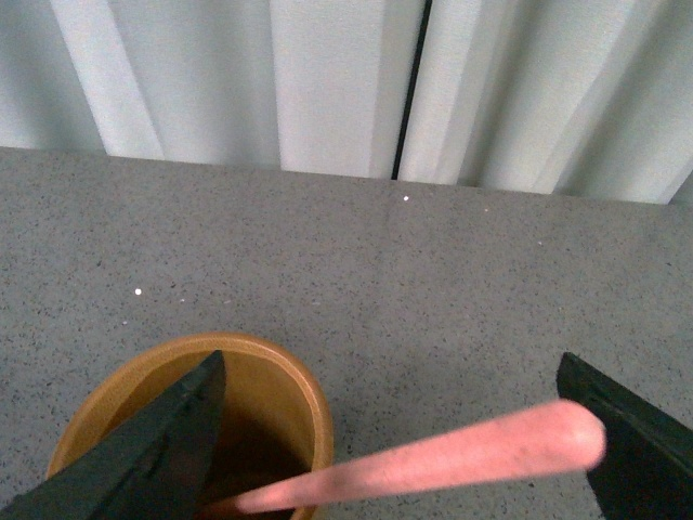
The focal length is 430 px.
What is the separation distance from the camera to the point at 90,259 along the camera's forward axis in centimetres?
35.1

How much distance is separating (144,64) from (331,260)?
24.5 cm

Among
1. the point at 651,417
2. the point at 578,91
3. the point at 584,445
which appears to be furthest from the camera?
the point at 578,91

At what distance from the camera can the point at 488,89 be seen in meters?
0.422

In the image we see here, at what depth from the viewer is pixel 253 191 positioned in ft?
1.434

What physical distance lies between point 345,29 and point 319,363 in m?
0.271

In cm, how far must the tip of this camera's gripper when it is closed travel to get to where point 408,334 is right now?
22.3

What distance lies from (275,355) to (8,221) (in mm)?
371

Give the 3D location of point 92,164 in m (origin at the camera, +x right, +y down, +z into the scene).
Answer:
(-0.270, -0.108, 0.453)

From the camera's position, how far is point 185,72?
0.397 m

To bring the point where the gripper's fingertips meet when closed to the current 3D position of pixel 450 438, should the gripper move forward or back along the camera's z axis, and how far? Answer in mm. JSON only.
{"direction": "back", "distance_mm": 39}

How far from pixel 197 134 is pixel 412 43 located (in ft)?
0.758

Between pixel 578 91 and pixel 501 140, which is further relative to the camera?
pixel 501 140

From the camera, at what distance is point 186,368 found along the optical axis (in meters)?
0.147

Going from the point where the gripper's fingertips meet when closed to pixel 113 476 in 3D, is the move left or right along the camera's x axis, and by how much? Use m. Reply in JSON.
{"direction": "left", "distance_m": 0.042}

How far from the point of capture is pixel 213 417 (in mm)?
91

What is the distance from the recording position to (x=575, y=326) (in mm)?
336

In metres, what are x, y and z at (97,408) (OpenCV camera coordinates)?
(-0.077, 0.044, 0.132)

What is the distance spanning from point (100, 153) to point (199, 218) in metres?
0.188

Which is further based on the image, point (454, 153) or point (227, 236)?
point (454, 153)

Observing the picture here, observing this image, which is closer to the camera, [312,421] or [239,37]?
[312,421]

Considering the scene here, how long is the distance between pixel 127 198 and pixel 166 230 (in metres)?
0.067

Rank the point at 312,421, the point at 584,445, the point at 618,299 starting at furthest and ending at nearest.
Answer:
the point at 618,299 > the point at 312,421 > the point at 584,445

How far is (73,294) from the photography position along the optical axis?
323 mm

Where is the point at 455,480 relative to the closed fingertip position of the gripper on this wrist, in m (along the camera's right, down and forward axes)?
(0.007, 0.007, -0.041)

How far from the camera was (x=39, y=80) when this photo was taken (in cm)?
43.8

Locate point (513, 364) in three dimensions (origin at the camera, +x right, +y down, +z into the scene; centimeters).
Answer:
(11.8, 7.0, 30.5)
